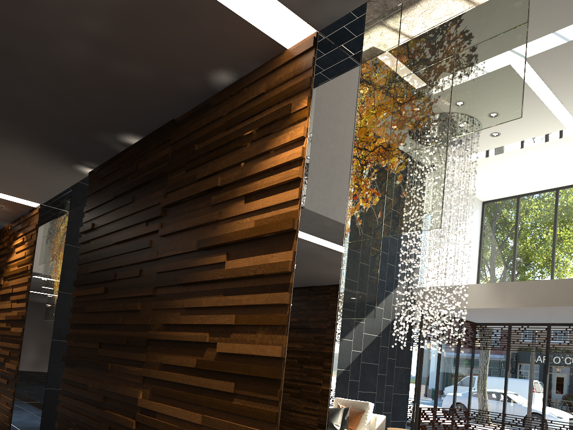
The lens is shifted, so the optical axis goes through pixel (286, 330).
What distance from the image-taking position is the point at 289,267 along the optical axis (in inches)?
82.5

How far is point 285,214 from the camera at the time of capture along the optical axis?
2193mm

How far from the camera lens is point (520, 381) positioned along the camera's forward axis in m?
11.2

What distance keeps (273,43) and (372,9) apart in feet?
1.67

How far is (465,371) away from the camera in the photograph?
1189 centimetres

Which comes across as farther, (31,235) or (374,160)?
(31,235)

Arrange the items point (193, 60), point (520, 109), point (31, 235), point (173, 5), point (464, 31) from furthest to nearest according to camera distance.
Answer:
point (31, 235), point (464, 31), point (520, 109), point (193, 60), point (173, 5)

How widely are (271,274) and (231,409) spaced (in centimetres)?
67

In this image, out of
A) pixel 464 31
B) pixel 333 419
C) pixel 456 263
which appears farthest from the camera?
pixel 456 263

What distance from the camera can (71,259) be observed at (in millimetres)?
5642

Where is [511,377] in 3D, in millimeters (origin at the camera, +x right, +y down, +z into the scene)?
(5277, 1080, 11305)

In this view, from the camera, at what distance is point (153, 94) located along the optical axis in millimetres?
2873

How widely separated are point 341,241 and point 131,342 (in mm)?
1643

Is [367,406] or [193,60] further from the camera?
[367,406]

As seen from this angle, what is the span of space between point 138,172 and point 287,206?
176cm

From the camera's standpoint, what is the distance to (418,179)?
125 inches

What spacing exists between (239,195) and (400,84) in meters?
1.74

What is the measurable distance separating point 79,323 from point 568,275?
10.5 meters

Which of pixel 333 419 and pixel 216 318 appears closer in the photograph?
pixel 216 318

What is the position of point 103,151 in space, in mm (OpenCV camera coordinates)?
(-1431, -1405, 3778)

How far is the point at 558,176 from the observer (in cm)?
1046

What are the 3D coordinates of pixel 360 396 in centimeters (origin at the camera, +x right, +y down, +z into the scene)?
(140, 125, 920)

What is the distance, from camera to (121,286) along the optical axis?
3.47 meters
